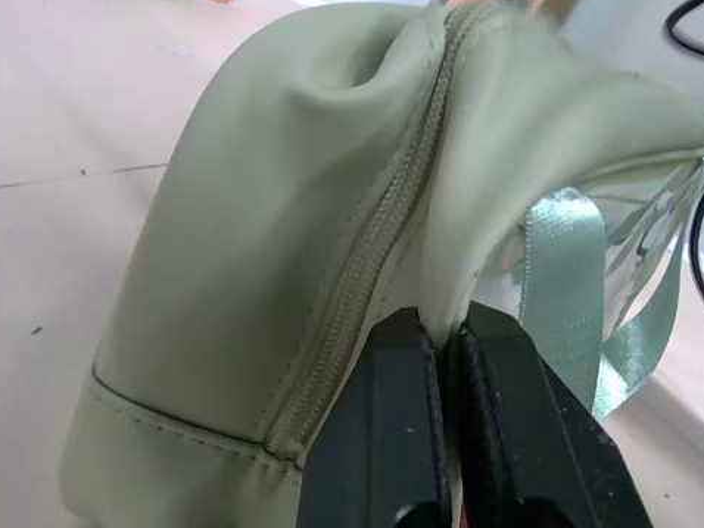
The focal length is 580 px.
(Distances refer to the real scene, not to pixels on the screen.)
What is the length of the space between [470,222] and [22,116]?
0.29 meters

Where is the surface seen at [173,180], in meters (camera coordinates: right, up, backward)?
(-0.032, 0.015, -0.108)

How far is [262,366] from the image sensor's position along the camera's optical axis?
0.367 ft

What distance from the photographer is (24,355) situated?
7.64 inches

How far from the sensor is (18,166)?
274 millimetres

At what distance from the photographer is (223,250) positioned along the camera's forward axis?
0.348 feet

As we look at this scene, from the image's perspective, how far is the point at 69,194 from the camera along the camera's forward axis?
0.27m

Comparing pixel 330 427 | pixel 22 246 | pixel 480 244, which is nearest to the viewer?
pixel 330 427

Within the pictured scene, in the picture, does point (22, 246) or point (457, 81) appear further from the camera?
point (22, 246)

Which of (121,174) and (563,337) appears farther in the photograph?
(121,174)

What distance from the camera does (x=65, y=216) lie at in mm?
260

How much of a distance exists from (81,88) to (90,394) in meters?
0.29

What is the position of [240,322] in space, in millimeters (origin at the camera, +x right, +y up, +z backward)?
(-21, -11, -110)

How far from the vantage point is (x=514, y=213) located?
98 mm

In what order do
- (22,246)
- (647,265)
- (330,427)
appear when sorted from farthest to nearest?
1. (22,246)
2. (647,265)
3. (330,427)

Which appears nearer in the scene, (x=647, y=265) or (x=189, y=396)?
(x=189, y=396)

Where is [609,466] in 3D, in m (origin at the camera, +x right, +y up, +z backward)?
(0.028, -0.022, -0.060)

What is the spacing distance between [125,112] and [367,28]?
288 millimetres

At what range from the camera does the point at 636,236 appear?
0.509 feet

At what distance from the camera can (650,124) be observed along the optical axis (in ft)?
0.41

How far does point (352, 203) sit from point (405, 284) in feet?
0.06

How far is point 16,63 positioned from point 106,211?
0.14m

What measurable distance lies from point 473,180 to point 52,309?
0.18m
